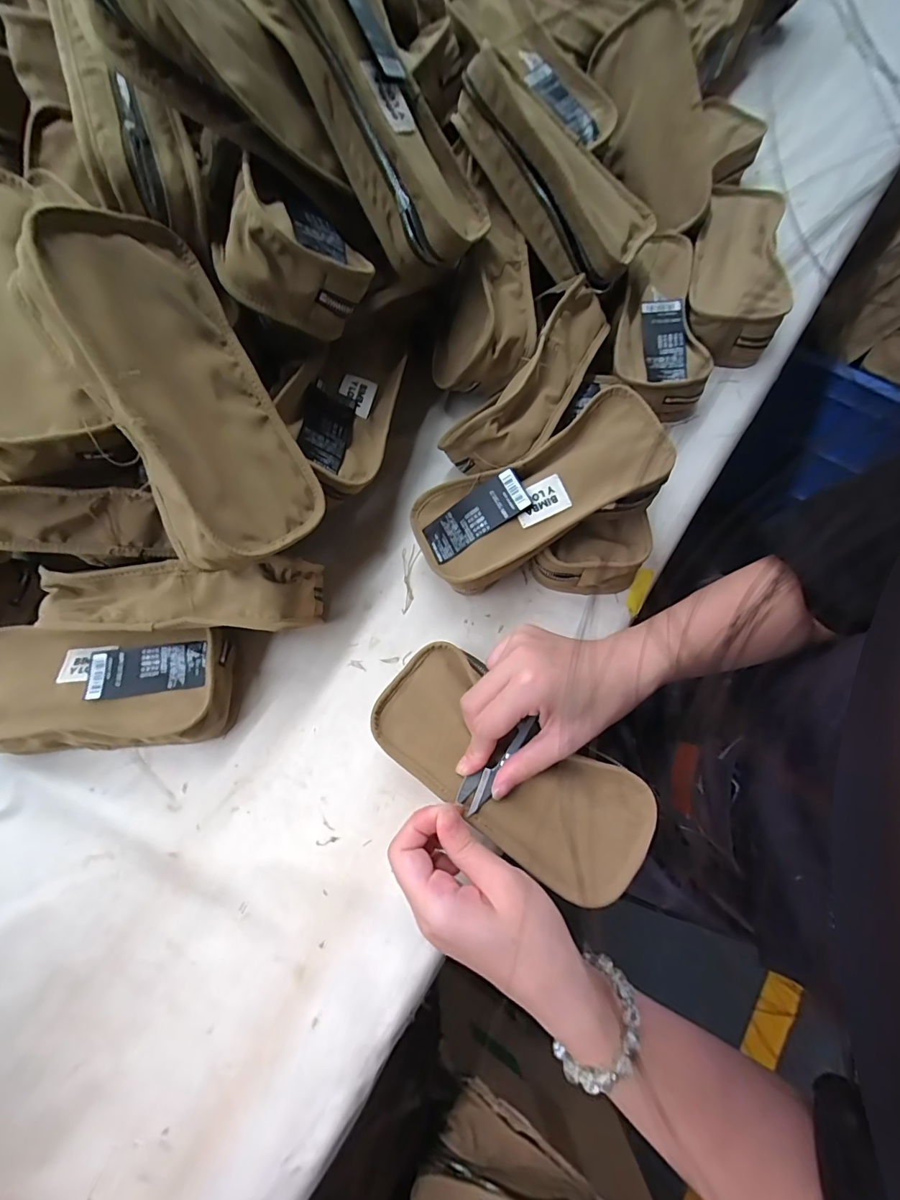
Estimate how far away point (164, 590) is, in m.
0.321
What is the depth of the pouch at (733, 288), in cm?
46.5
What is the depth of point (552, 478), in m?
0.330
